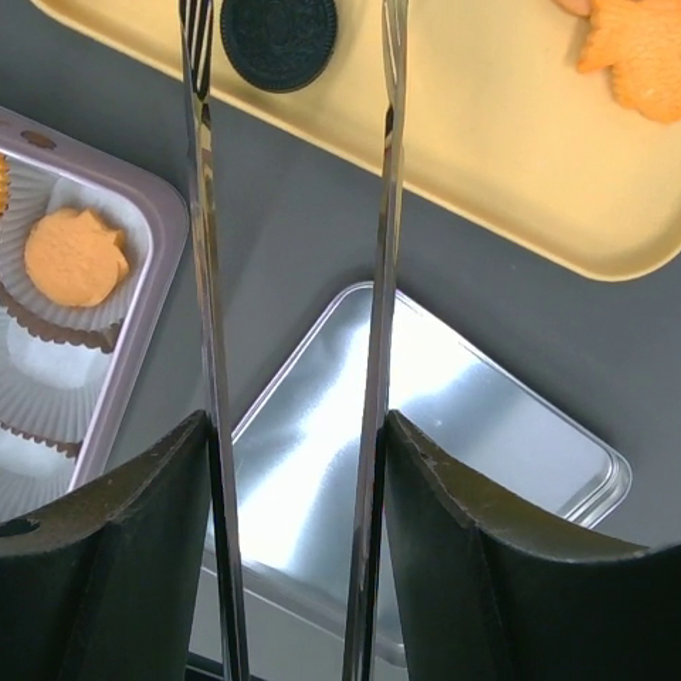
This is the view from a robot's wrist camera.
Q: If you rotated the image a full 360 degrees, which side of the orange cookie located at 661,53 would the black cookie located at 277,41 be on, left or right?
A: left
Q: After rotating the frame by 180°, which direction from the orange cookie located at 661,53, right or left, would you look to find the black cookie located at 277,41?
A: right
